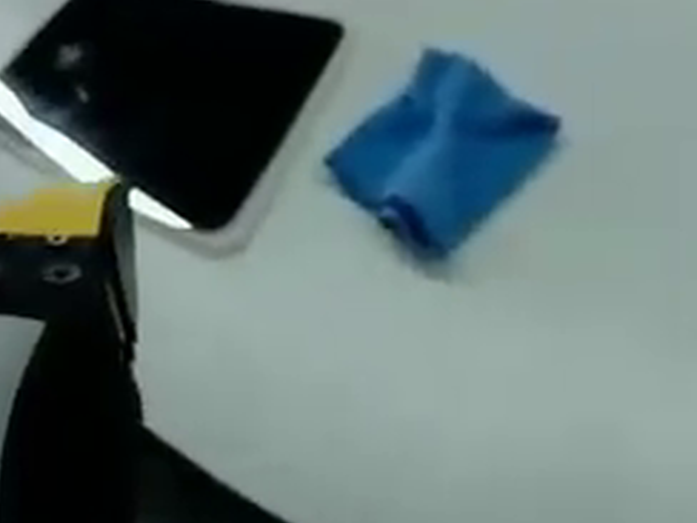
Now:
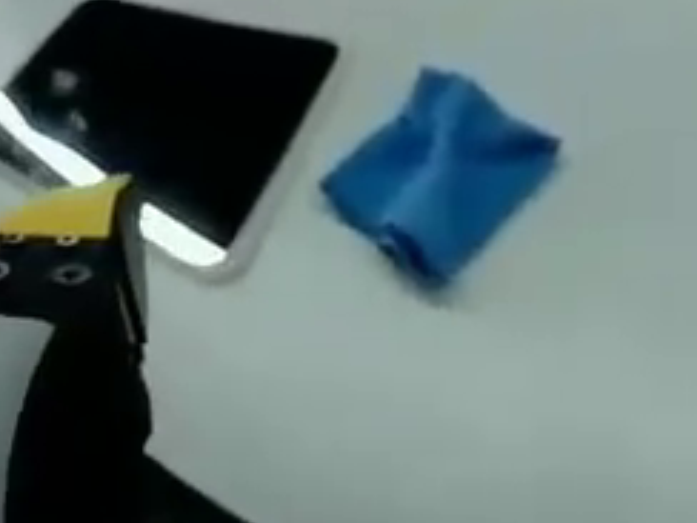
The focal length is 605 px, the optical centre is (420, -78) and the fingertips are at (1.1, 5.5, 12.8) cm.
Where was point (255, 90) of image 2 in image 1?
[260, 68]
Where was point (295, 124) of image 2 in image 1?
[300, 102]
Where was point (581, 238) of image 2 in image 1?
[580, 216]
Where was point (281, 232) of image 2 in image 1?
[283, 207]
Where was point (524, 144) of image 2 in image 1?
[524, 122]
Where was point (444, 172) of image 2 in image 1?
[446, 147]
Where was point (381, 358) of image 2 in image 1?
[381, 331]
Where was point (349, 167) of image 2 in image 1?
[353, 142]
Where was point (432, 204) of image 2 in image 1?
[434, 177]
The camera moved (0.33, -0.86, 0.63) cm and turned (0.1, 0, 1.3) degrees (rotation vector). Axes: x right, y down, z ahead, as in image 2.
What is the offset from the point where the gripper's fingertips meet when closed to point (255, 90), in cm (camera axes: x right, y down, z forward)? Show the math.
Match in image 1: (260, 68)
Lens distortion: too large to triangulate
Depth by eye ≈ 32.4 cm
Right of the camera ≈ -9.3 cm
Down from the camera ≈ 9.5 cm
From the fingertips = (right, down, depth) − fingertips = (-9.3, 9.5, 32.4) − (1.1, 5.5, 12.8) = (-10.4, 4.0, 19.6) cm
Is that point where the fingertips would close? no
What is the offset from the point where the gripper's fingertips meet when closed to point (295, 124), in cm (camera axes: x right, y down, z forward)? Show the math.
Match in image 1: (300, 102)
Lens distortion: too large to triangulate
Depth by eye ≈ 29.8 cm
Right of the camera ≈ -6.5 cm
Down from the camera ≈ 10.5 cm
From the fingertips = (right, down, depth) − fingertips = (-6.5, 10.5, 29.8) − (1.1, 5.5, 12.8) = (-7.6, 5.0, 17.0) cm
Is that point where the fingertips would close? no
